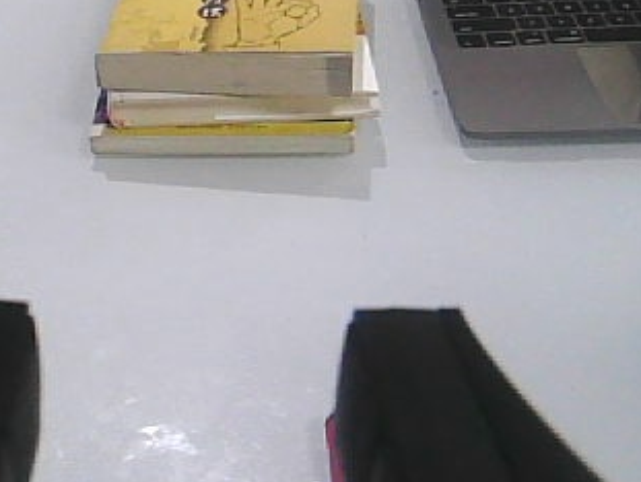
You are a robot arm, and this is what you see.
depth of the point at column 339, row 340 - 19.0 in
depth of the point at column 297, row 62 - 21.5 in
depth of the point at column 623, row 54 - 25.7 in
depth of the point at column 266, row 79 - 21.8 in
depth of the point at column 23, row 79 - 25.0 in
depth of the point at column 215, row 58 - 21.5 in
